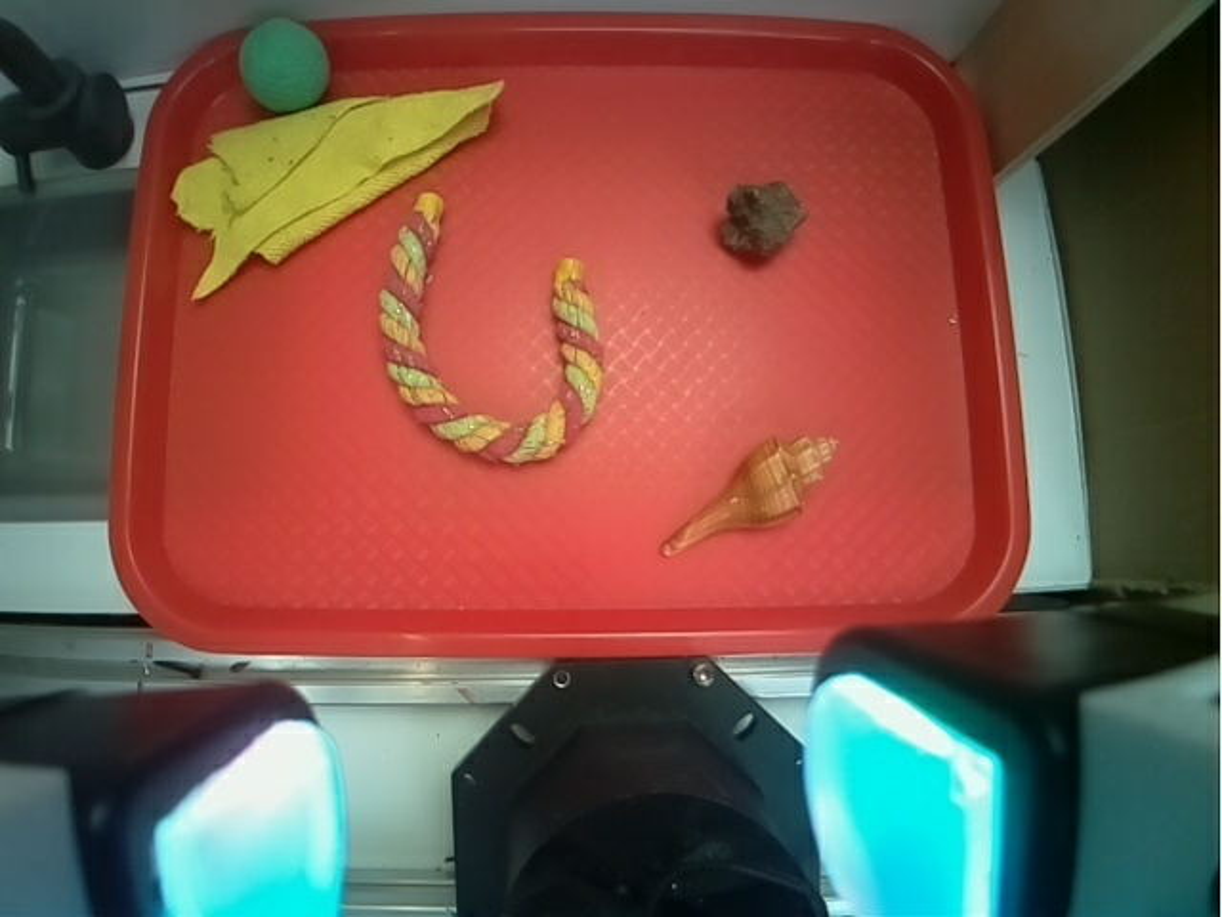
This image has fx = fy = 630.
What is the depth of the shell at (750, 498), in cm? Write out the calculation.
Physical size ≈ 2.4 cm
Endpoints: (732, 481), (775, 522)
Size in pixels = sqrt((775 - 732)^2 + (522 - 481)^2) = 59 px
Depth = focal length * physical size / size in pixels = 630 * 2.4 / 59 = 25.6 cm
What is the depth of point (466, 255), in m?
0.288
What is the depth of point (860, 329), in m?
0.291
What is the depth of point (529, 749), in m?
0.256
